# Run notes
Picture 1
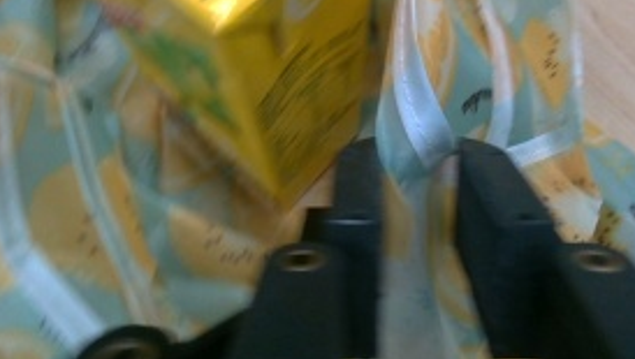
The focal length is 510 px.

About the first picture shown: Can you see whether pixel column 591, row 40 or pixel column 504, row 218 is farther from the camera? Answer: It's pixel column 591, row 40.
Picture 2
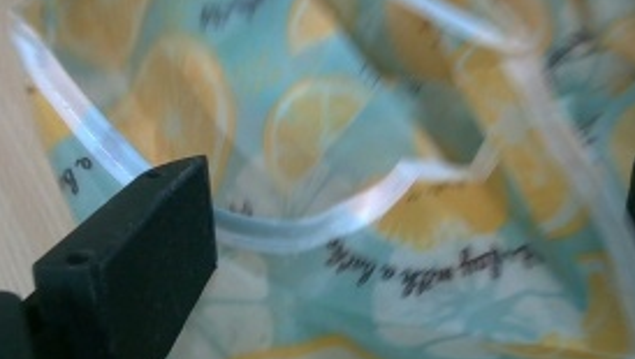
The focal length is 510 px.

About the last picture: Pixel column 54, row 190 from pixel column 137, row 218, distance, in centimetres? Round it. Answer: 10 cm
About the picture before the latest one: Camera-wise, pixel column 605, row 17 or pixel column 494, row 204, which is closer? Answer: Looks like pixel column 494, row 204.
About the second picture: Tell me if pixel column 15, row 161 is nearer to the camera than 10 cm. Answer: No.
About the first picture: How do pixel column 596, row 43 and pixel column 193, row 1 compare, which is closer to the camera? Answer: Pixel column 193, row 1 is closest.
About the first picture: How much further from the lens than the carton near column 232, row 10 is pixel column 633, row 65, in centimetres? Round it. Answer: 11 cm farther.
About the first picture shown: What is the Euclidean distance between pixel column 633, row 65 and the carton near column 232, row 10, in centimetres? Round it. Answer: I get 19 cm.
